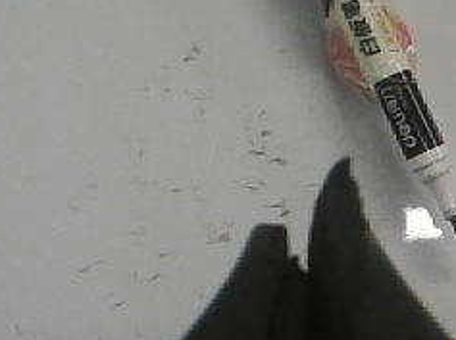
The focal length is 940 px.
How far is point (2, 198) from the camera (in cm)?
33.5
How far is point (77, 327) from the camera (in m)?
0.326
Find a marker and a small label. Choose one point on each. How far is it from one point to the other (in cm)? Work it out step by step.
Marker: at (372, 50), depth: about 31.7 cm
Small label: at (410, 118), depth: about 31.3 cm
Difference across the image: about 2.6 cm
Depth difference = 31.7 - 31.3 = 0.4 cm
Distance = sqrt(difference across the image^2 + depth difference^2) = sqrt(2.6^2 + 0.4^2) = 2.6 cm
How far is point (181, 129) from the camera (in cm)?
33.9
